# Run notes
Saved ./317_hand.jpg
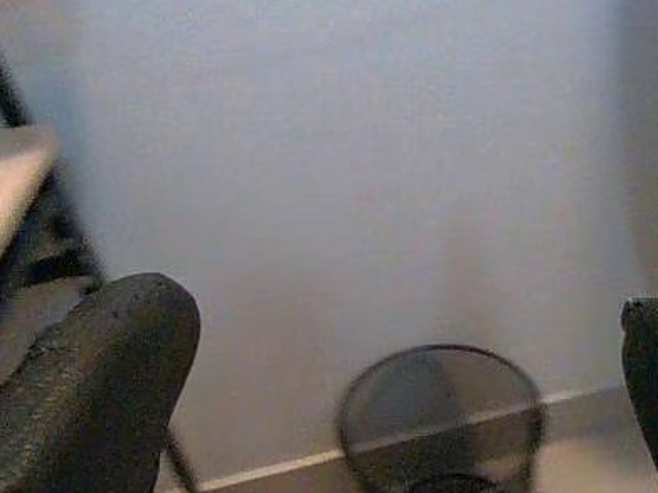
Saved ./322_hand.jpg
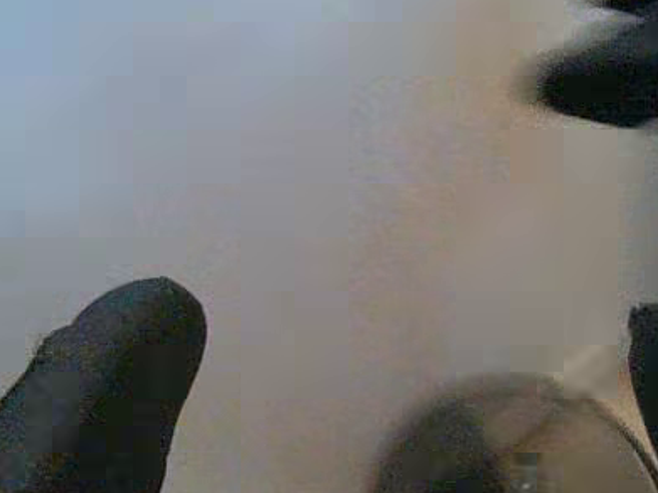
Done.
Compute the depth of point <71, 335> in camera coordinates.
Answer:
about 0.083 m
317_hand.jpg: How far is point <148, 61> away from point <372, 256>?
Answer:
about 0.324 m
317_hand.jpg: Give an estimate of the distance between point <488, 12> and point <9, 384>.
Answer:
about 0.685 m
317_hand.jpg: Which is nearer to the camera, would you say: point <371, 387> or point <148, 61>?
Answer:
point <148, 61>
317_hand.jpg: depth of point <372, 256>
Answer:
about 0.804 m
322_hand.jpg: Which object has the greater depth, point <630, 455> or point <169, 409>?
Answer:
point <630, 455>
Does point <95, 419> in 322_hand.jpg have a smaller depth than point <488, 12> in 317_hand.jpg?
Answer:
yes
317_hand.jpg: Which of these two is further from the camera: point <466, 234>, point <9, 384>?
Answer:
point <466, 234>
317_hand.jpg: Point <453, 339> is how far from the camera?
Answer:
about 0.876 m
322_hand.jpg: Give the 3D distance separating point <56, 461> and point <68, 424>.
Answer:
about 0.004 m
